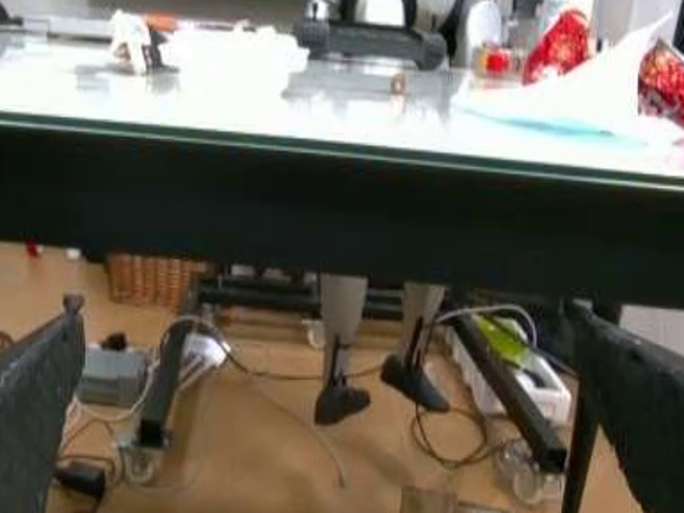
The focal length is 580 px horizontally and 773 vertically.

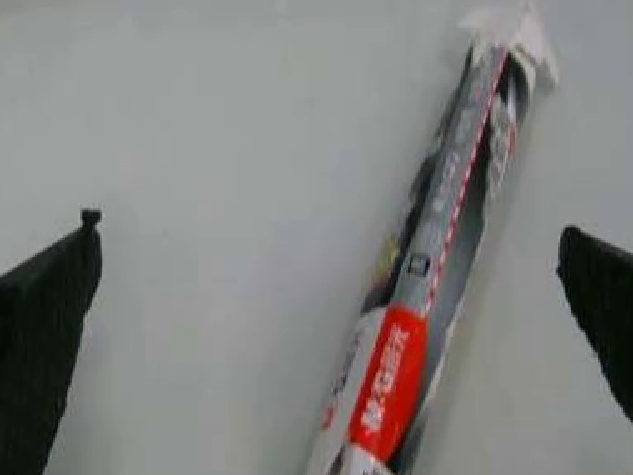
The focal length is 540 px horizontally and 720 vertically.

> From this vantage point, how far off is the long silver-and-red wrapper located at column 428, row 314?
0.6 feet.
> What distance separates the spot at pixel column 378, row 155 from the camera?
0.8 feet.
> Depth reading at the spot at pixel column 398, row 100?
0.9 feet.
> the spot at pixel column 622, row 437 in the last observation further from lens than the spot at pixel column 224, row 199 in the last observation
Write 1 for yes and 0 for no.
0
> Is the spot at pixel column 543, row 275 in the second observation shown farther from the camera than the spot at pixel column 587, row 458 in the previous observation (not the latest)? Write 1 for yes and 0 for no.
0
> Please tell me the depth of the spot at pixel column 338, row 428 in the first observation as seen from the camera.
5.4 feet.
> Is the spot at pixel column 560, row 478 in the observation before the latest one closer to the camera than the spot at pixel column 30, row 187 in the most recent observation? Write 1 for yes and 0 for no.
0
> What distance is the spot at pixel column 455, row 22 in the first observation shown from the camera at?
3.9 feet.
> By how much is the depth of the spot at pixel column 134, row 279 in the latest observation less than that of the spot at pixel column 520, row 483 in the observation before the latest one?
4.1 feet.
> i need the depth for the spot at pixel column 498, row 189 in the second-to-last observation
0.8 feet.
